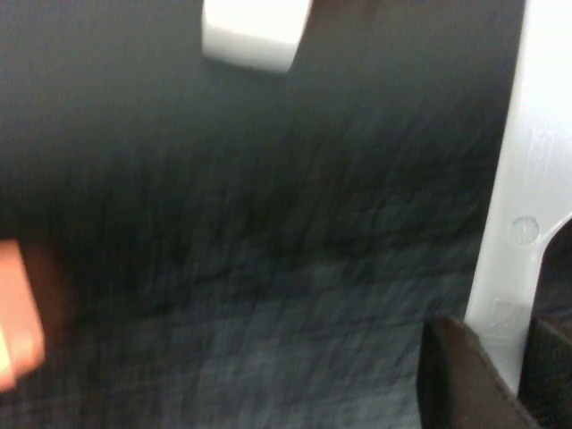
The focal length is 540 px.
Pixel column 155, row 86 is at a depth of 222 mm.
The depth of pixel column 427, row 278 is 242 mm.
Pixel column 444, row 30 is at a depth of 240 mm.
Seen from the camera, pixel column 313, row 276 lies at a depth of 234 mm.
